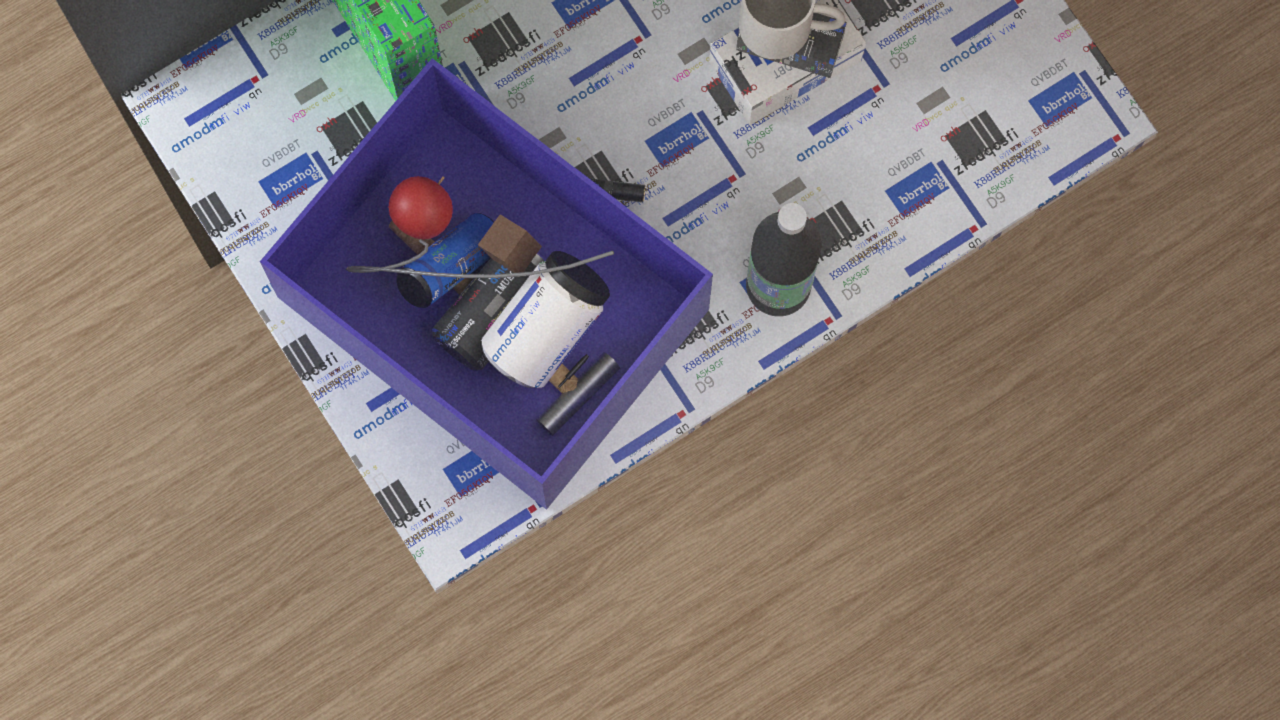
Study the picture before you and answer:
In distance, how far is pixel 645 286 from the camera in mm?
3397

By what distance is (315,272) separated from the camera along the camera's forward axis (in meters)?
3.400

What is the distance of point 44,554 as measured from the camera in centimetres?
415.5

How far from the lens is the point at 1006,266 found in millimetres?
4249

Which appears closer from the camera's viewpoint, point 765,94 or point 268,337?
point 765,94

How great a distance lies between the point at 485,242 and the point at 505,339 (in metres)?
0.122

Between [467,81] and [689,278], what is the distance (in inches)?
15.07

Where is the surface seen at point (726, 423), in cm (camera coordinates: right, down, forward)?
(12.4, 9.1, 419.8)

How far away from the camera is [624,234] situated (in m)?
3.338

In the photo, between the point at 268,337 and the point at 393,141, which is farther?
the point at 268,337

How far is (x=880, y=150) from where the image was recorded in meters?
3.436

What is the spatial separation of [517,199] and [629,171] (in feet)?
0.444

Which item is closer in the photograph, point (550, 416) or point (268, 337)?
point (550, 416)

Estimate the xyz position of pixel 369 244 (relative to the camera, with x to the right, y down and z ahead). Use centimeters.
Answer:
(-31.4, -13.4, 340.7)

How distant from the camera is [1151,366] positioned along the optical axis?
4.218 meters

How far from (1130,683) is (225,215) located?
59.14 inches

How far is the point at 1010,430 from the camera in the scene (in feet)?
13.770
